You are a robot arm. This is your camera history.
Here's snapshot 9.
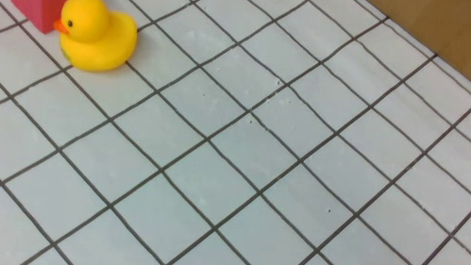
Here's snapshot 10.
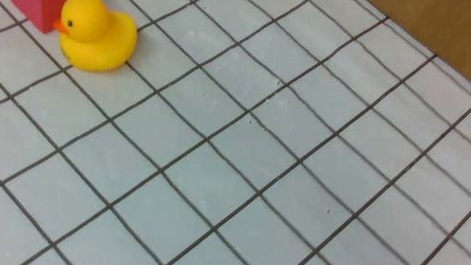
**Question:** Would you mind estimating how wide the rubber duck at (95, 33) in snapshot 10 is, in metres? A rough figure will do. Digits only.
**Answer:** 0.05

